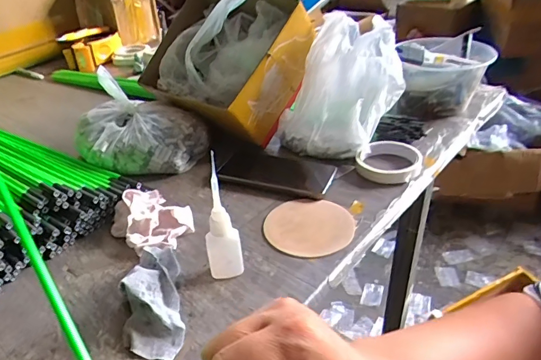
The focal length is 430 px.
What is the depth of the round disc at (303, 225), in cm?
53.2
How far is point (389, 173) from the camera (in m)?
0.593
